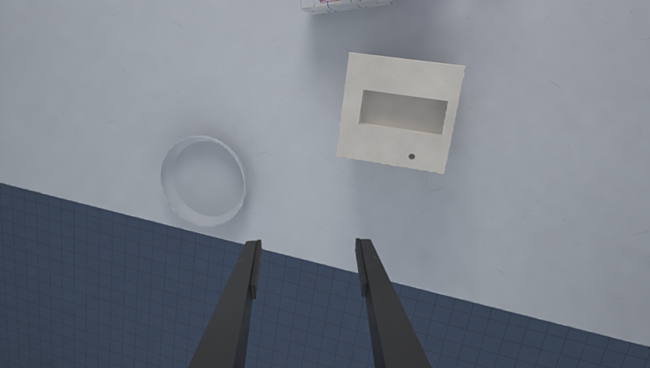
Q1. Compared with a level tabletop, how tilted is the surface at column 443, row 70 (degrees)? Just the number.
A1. 0

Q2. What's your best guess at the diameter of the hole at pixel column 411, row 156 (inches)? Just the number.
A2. 0.2

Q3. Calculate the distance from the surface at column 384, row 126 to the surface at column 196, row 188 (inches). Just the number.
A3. 8.6

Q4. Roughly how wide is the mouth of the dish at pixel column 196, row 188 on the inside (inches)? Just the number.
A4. 3.6

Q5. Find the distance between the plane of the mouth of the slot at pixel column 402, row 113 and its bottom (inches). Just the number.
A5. 0.5

